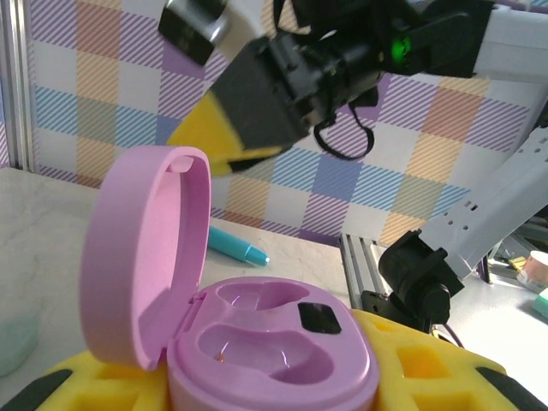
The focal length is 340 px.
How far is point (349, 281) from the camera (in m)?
0.582
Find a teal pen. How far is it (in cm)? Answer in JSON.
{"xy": [225, 243], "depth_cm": 55.9}
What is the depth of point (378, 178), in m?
0.704
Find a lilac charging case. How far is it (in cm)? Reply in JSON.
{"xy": [246, 342], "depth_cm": 6.7}
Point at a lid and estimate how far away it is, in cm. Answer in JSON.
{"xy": [135, 229], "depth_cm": 4.9}
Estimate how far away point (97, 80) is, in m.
0.686
